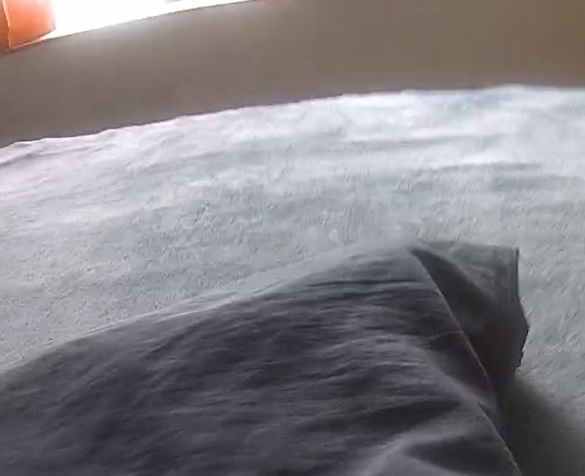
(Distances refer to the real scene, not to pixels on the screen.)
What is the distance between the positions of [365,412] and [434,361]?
3.4 cm

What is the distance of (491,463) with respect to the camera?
18.7 centimetres

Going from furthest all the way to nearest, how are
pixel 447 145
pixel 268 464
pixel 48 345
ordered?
pixel 447 145, pixel 48 345, pixel 268 464

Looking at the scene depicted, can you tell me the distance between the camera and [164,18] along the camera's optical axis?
155.5 centimetres

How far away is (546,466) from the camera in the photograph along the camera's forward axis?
0.246 meters

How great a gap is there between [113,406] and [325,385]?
89mm

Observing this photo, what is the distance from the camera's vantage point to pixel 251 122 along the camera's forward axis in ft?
2.820

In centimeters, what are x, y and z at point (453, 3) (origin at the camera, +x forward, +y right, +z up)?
(147.0, 35.2, 57.0)

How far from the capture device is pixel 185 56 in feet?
5.161

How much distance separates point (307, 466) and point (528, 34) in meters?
1.487

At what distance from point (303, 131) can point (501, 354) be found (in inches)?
21.43

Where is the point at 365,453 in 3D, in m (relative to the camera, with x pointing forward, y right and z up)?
(0.205, 0.023, -0.070)

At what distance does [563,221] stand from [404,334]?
0.271m

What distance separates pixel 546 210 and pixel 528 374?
0.706 feet

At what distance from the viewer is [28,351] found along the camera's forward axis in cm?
40.9

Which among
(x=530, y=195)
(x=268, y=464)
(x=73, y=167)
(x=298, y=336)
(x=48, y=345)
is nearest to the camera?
(x=268, y=464)

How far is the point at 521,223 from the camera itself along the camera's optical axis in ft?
1.535

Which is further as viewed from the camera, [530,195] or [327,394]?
[530,195]

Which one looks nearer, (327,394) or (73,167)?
(327,394)

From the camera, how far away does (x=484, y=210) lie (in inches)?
19.46

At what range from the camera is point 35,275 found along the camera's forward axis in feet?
1.698

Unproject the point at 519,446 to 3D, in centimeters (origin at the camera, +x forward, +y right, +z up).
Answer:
(26.0, 9.7, -8.9)

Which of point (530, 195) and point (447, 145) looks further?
point (447, 145)
